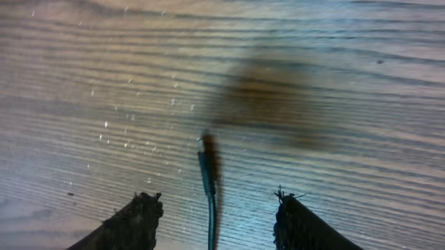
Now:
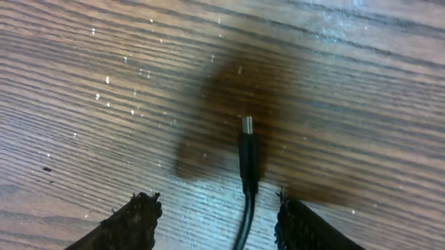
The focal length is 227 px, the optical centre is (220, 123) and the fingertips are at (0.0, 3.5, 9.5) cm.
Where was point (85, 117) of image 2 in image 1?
[93, 153]
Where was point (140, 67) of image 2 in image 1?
[126, 113]
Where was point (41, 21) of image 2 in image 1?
[58, 90]
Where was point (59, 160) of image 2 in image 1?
[78, 186]
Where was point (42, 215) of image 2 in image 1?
[71, 231]
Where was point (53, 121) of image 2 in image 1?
[72, 158]
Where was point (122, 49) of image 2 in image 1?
[112, 102]
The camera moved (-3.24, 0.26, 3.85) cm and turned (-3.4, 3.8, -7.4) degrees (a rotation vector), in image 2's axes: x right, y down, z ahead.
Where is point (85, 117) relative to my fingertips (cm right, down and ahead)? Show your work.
Same point in image 1: (93, 153)
Lens distortion: small
Corrected for the turn = (93, 153) rotated by (3.4, -3.8, 7.4) degrees = (71, 122)
Shift in x = 71 - 85 = -14 px
Pixels from centre = 71 - 220 = -149 px
Depth = (focal length × move right - pixels from centre × move ahead) / shift = (227 × (-3.24) - (-149) × 3.85) / (-14) = (-735.48 - (-573.65)) / (-14) = -161.83 / (-14) = 11.6 cm
Right of the camera = (x - centre x) × depth / focal length = (85 - 220) × 11.6 / 227 = -6.9 cm
Down from the camera = (y - centre y) × depth / focal length = (117 - 123) × 11.6 / 227 = -0.3 cm
From the fingertips = (right, down, depth) - fingertips = (-6.9, -0.3, 11.6) - (0.0, 3.5, 9.5) = (-6.9, -3.8, 2.1) cm
Between the fingers? no
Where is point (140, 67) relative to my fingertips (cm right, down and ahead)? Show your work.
Same point in image 1: (126, 113)
Lens distortion: small
Corrected for the turn = (126, 113) rotated by (3.4, -3.8, 7.4) degrees = (110, 85)
Shift in x = 110 - 140 = -30 px
Pixels from centre = 110 - 220 = -110 px
Depth = (focal length × move right - pixels from centre × move ahead) / shift = (227 × (-3.24) - (-110) × 3.85) / (-30) = (-735.48 - (-423.5)) / (-30) = -311.98 / (-30) = 10.4 cm
Right of the camera = (x - centre x) × depth / focal length = (140 - 220) × 10.4 / 227 = -3.7 cm
Down from the camera = (y - centre y) × depth / focal length = (67 - 123) × 10.4 / 227 = -2.6 cm
From the fingertips = (right, down, depth) - fingertips = (-3.7, -2.6, 10.4) - (0.0, 3.5, 9.5) = (-3.7, -6.1, 0.9) cm
Between the fingers? no
